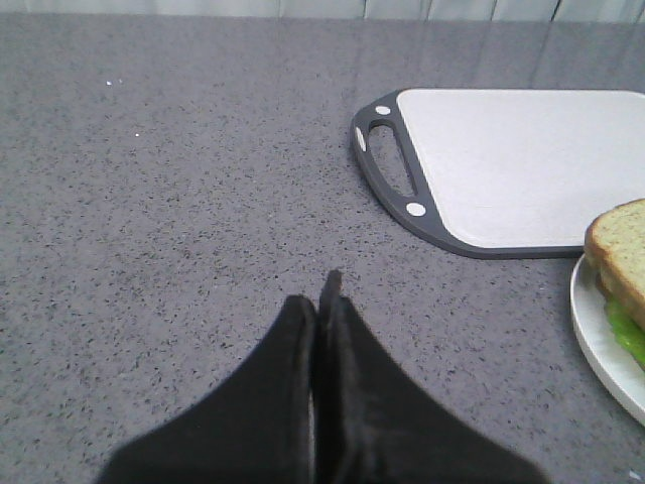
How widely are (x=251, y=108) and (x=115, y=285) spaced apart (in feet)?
0.797

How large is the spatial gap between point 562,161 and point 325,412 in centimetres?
42.9

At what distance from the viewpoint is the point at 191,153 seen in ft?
1.439

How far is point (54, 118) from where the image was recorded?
46.4 cm

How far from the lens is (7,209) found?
1.225 feet

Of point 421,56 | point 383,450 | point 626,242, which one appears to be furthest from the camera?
point 421,56

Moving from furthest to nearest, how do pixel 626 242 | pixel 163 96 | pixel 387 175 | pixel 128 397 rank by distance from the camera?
1. pixel 163 96
2. pixel 387 175
3. pixel 626 242
4. pixel 128 397

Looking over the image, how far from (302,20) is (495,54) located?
257mm

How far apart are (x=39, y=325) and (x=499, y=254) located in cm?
30.9

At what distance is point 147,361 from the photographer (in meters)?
0.288

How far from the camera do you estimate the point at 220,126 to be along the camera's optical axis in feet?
1.553

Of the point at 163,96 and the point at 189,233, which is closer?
the point at 189,233

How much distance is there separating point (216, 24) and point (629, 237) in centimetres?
53.9

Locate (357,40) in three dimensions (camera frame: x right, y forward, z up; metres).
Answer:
(0.043, 0.637, 0.230)

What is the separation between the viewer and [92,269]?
0.336 m

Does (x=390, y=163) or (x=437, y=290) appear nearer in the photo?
(x=437, y=290)

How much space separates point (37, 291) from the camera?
32.0 centimetres

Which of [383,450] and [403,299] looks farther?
[403,299]

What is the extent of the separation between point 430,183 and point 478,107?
0.148 meters

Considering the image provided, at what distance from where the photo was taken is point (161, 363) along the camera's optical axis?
0.944ft

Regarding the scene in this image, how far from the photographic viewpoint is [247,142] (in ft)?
1.499

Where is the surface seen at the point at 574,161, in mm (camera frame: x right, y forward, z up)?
(230, 455, 53)

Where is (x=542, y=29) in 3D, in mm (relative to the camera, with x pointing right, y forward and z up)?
(308, 700, 267)
